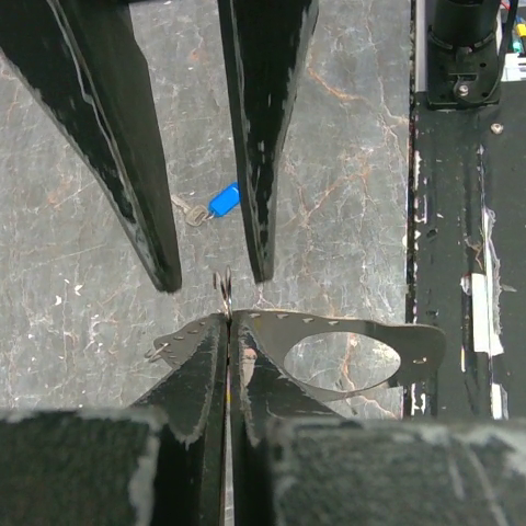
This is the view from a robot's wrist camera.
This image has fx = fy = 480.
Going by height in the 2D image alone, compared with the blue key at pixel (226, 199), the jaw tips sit lower.
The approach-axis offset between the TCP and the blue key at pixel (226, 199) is 29.1 cm.
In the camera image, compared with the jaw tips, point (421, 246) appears higher.
